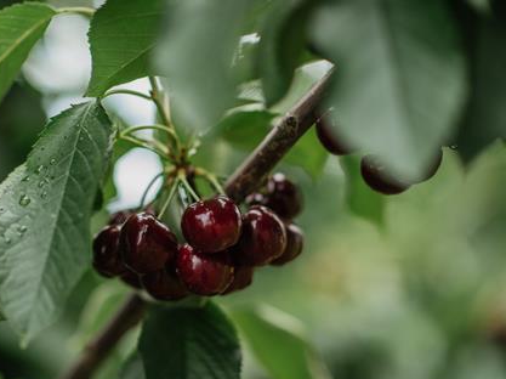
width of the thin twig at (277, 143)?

about 0.4 inches

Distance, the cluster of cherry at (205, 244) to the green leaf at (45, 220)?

about 2.9 inches

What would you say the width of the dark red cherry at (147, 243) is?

about 0.9 inches

